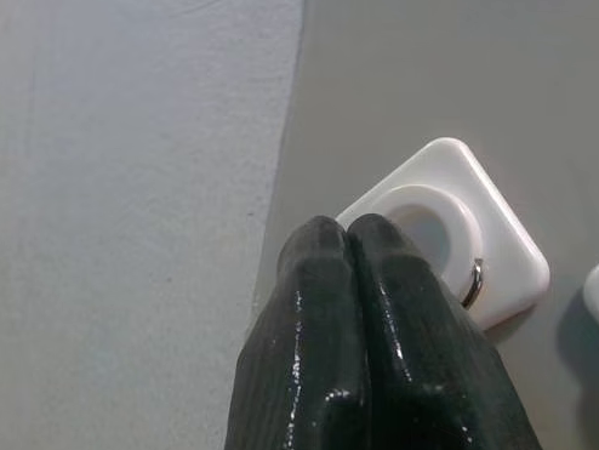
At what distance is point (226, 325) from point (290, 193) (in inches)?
1.78

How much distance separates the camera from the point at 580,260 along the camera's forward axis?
3.49 inches

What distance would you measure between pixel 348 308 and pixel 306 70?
9.7cm

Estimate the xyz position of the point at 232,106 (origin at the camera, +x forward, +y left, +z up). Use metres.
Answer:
(0.167, 0.023, 0.041)

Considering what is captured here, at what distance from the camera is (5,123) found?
335 millimetres

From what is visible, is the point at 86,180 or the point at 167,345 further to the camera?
the point at 86,180

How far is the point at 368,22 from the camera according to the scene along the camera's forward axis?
0.130m

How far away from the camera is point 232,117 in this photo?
0.166 metres

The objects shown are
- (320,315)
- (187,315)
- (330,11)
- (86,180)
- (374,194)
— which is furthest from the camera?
(86,180)

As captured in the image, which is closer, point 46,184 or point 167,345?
point 167,345

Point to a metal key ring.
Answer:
[475,283]

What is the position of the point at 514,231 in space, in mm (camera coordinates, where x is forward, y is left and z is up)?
(95, -41, -1)

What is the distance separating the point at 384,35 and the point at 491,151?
0.045 m

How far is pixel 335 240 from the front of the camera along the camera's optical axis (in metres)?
0.084

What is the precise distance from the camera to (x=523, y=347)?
0.094 m

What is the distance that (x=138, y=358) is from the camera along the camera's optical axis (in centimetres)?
18.0

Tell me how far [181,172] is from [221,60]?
43mm

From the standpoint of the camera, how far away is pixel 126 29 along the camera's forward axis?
0.231 m
